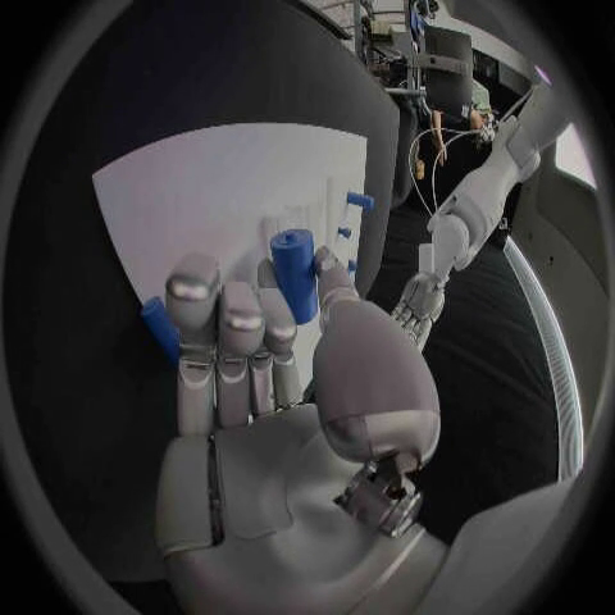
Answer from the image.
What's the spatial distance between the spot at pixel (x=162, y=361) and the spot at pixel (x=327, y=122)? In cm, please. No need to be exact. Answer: about 27cm
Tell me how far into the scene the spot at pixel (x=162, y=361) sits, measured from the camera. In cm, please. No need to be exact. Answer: about 11cm
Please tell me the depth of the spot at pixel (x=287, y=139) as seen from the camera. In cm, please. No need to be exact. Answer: about 13cm
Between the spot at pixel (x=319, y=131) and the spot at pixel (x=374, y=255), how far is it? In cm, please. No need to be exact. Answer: about 50cm
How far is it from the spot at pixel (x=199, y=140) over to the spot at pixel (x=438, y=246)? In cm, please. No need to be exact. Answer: about 41cm
